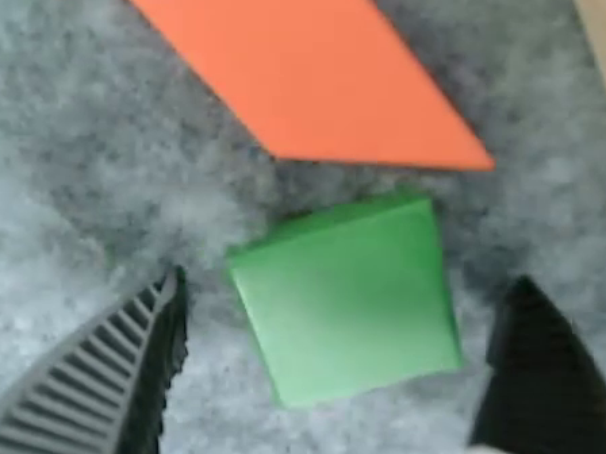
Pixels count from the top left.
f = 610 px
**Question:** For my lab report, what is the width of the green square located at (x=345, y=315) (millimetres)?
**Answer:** 33 mm.

